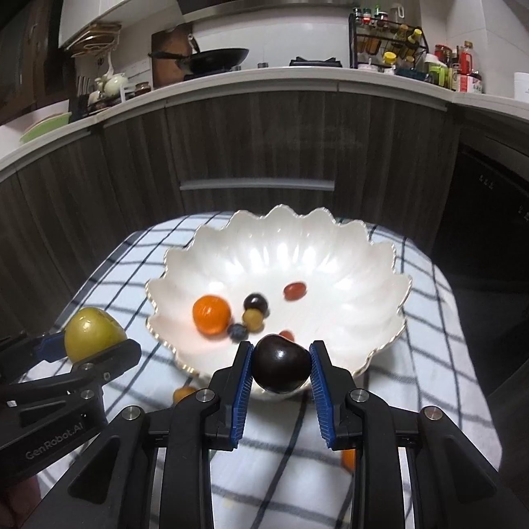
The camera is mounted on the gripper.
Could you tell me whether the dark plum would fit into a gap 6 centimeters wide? yes
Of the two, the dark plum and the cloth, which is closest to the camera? the dark plum
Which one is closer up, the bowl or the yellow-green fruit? the yellow-green fruit
